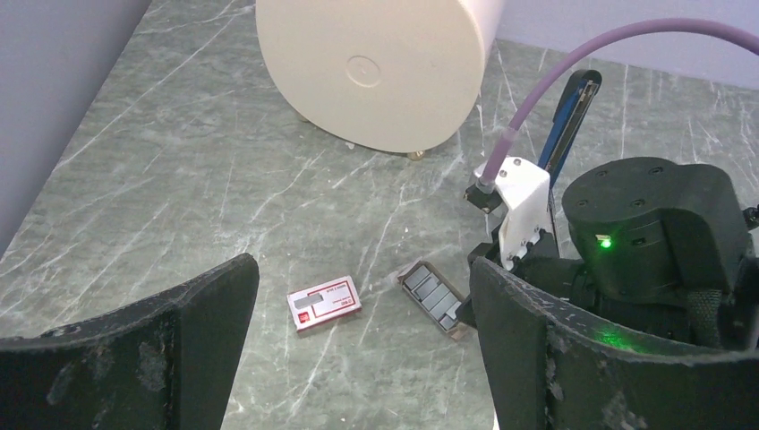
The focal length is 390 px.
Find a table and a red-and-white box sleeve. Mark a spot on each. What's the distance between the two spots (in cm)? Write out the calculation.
Table: pixel (179, 179), depth ~ 44.4 cm
Red-and-white box sleeve: pixel (325, 304), depth ~ 38.8 cm
Gap across the image ~ 21.9 cm
Depth gap = 44.4 - 38.8 = 5.6 cm
Straight-line distance = sqrt(gap across the image**2 + depth gap**2) = sqrt(21.9**2 + 5.6**2) = 22.6 cm
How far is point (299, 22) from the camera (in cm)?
35.4
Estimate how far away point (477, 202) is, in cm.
28.6
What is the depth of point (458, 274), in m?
0.442
